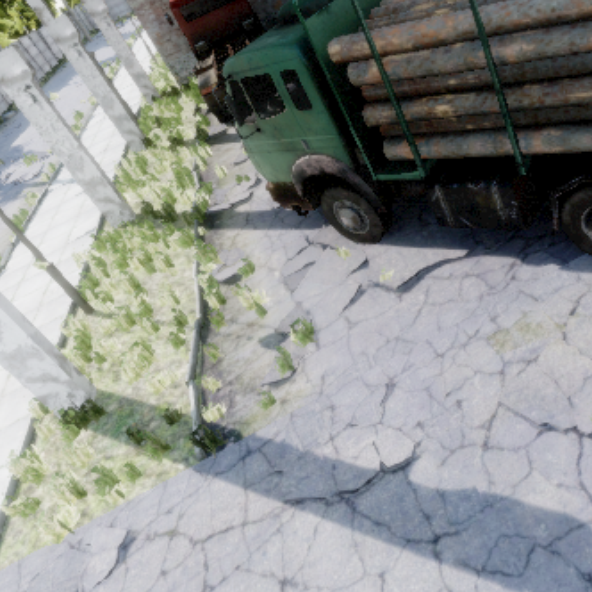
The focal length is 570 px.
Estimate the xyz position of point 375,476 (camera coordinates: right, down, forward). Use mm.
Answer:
(915, 1920, 6461)

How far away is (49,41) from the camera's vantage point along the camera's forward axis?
198ft

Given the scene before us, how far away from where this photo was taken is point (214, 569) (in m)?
6.78

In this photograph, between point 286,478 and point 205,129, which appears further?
point 205,129

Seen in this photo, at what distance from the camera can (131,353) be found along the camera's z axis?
405 inches

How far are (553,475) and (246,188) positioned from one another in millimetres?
10484

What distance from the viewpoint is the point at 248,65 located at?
8.41 metres

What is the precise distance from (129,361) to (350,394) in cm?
420

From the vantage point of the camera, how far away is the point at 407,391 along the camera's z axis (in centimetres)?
715

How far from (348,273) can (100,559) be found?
16.2 ft

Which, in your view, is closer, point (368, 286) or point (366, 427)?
point (366, 427)

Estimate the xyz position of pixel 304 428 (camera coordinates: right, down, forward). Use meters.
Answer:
(0.17, 1.60, 7.52)

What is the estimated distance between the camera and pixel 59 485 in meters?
8.64

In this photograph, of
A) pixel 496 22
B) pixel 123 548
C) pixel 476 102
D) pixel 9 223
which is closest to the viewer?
pixel 496 22

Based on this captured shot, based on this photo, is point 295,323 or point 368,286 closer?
point 295,323

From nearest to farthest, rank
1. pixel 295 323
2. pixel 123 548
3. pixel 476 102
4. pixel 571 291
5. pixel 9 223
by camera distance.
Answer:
pixel 476 102
pixel 571 291
pixel 123 548
pixel 295 323
pixel 9 223

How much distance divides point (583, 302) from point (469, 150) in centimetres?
239

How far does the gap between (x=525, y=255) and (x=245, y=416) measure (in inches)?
177

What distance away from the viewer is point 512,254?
7.97 meters

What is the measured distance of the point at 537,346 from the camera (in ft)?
21.7

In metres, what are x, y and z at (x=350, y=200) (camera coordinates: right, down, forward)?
(0.94, -1.61, 9.34)

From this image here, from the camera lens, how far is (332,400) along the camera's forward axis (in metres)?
7.69

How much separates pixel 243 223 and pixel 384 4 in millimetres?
6464
